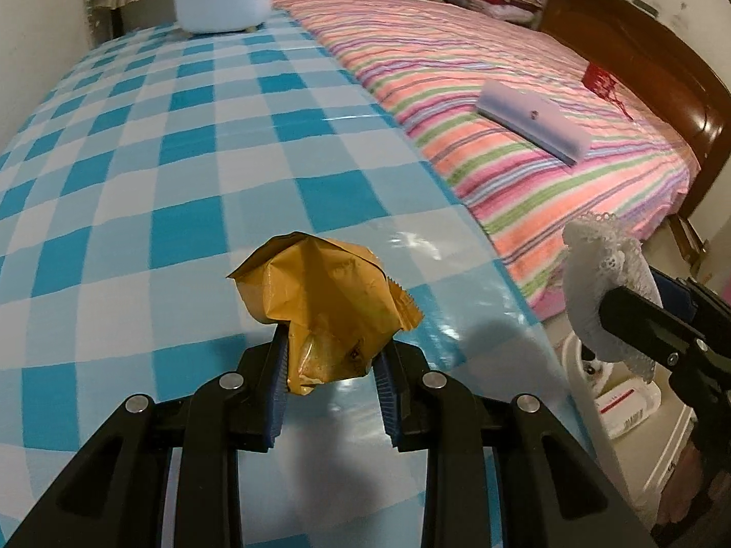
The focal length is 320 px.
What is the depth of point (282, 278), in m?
0.108
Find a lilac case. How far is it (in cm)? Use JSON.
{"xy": [533, 122], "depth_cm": 28.2}
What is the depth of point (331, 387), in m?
0.145
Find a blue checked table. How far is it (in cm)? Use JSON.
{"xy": [134, 176], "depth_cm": 22.9}
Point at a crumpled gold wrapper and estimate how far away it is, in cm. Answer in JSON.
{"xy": [323, 303], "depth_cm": 10.3}
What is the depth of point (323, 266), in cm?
10.3
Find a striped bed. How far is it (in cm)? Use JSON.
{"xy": [464, 135], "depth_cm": 30.8}
